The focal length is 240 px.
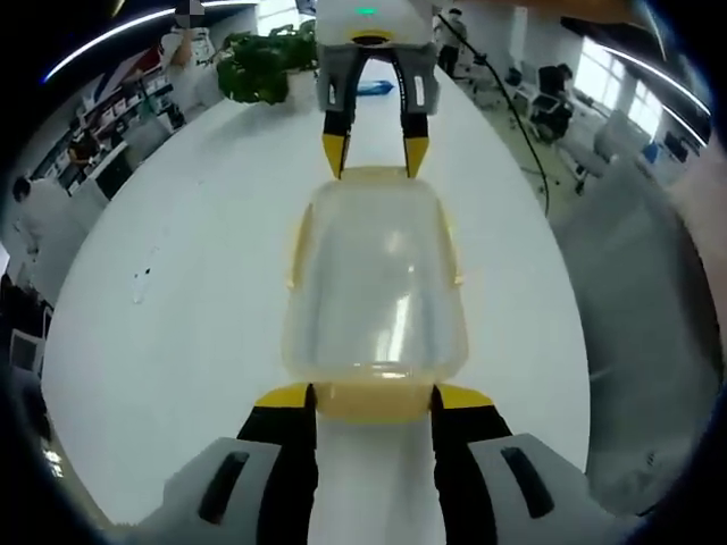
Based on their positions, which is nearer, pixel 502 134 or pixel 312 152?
pixel 312 152

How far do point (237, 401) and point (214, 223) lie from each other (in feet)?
0.816

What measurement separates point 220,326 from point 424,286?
0.680 feet

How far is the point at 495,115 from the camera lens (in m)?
2.474

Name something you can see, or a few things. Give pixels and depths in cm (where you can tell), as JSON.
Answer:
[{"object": "green plant", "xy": [267, 63]}, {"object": "white table", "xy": [170, 329], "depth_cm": 20.3}, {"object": "yellow end latch", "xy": [372, 407], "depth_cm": 11.1}, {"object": "clear plastic container", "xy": [375, 284]}]

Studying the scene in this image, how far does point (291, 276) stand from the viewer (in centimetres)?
23.4

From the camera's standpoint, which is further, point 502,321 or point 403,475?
point 502,321

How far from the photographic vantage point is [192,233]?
285 mm

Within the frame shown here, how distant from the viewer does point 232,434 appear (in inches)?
5.92

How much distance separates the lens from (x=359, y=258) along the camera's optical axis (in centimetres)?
23.2

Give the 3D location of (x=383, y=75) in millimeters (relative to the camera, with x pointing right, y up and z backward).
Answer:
(55, 862, -793)

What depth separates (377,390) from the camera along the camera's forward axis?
4.45 inches

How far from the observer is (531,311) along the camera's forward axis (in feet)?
0.690

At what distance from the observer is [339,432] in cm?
15.9

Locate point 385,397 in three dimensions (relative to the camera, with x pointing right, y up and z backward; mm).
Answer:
(8, -64, -111)

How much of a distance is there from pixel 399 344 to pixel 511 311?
122 millimetres

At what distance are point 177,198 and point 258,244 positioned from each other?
0.925ft

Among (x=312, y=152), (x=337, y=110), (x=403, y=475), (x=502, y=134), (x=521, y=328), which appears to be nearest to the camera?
(x=403, y=475)
